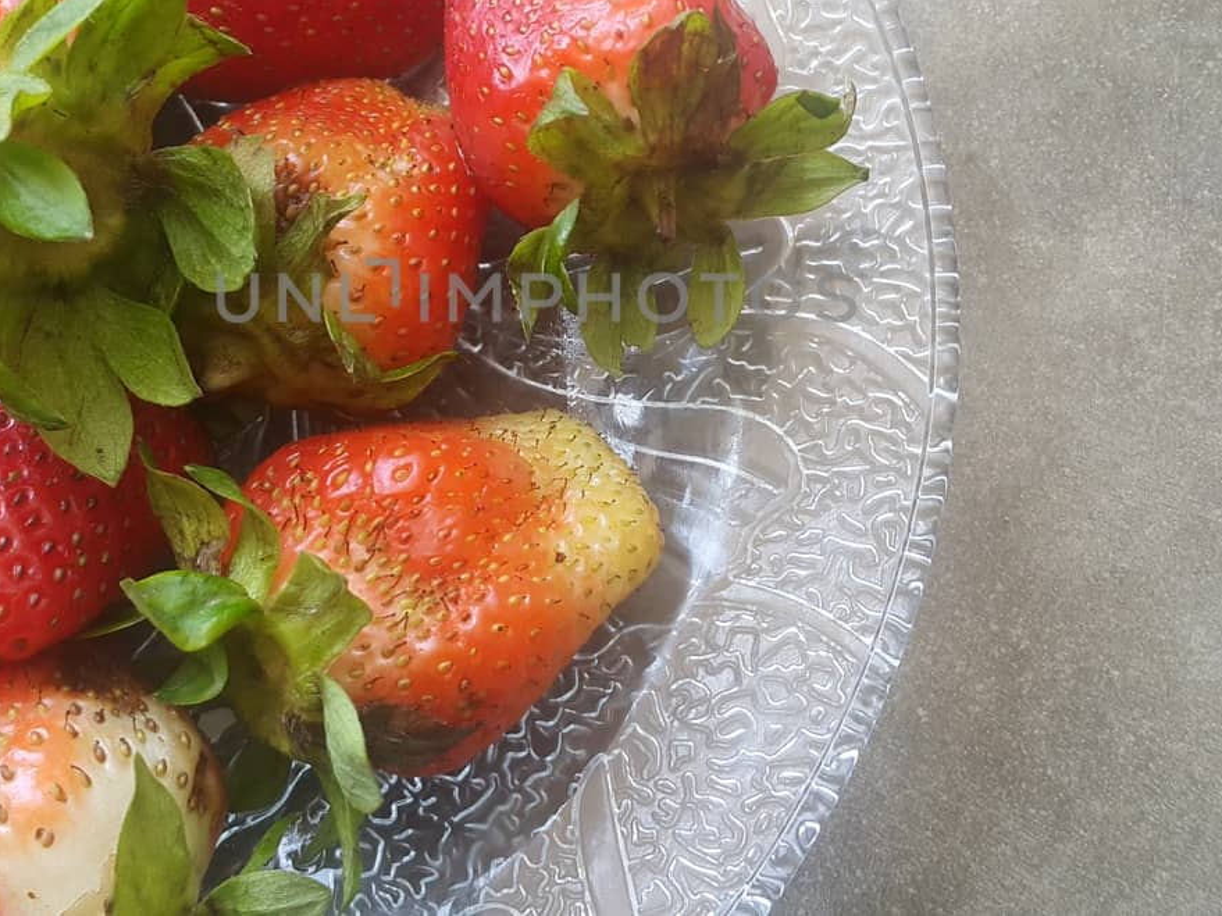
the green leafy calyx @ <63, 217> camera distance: 5.6 in
